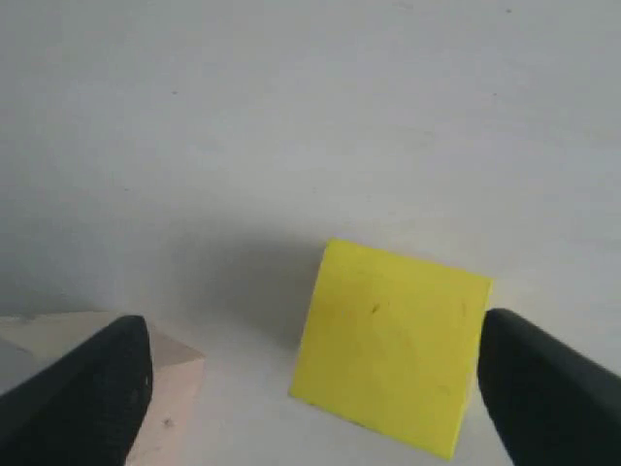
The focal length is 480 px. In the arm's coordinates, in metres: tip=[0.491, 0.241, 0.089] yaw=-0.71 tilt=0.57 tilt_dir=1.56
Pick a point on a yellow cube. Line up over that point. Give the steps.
Yellow cube: pixel (387, 346)
Where the gripper would land: (365, 320)
Error right in the picture ≈ 0.008 m
Error up in the picture ≈ -0.008 m
Picture right, in the arm's axes = (cos(yaw), sin(yaw)) = (cos(-0.71), sin(-0.71)) = (0.758, -0.652)
Picture up, in the arm's axes = (-sin(yaw), cos(yaw)) = (0.652, 0.758)
Move = error right * picture right + error up * picture up = 0.008 * (0.758, -0.652) + (-0.008) * (0.652, 0.758) = (0.001, -0.011) m
Target = tip + move = (0.491, 0.241) + (0.001, -0.011) = (0.492, 0.230) m
Distance to move = sqrt(0.001^2 + (-0.011)^2) = 0.011 m
Lined up to begin with (within 0.02 m)? 0.011 < 0.02, so yes
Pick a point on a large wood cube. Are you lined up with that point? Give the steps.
Large wood cube: pixel (171, 388)
Where the gripper would land: (365, 320)
Error right in the picture ≈ -0.106 m
Error up in the picture ≈ -0.045 m
Picture right, in the arm's axes = (cos(yaw), sin(yaw)) = (cos(-0.71), sin(-0.71)) = (0.758, -0.652)
Picture up, in the arm's axes = (-sin(yaw), cos(yaw)) = (0.652, 0.758)
Move = error right * picture right + error up * picture up = -0.106 * (0.758, -0.652) + (-0.045) * (0.652, 0.758) = (-0.110, 0.035) m
Target = tip + move = (0.491, 0.241) + (-0.110, 0.035) = (0.381, 0.276) m
Distance to move = sqrt((-0.110)^2 + 0.035^2) = 0.115 m
Lined up (within 0.02 m)? 0.115 >= 0.02, so no
